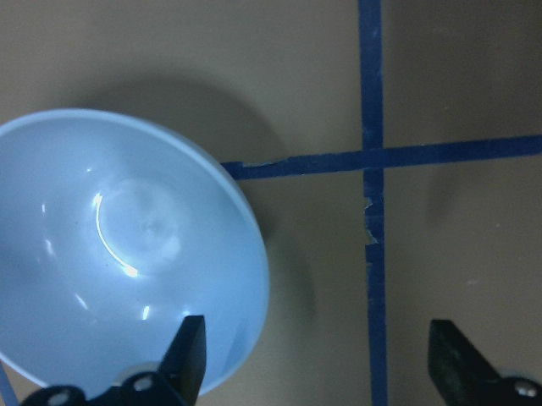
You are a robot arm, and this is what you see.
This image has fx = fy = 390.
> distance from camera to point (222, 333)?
About 0.189 meters.
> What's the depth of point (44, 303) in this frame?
About 0.195 meters.
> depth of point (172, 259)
About 0.213 meters.
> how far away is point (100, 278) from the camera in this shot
About 0.212 meters.
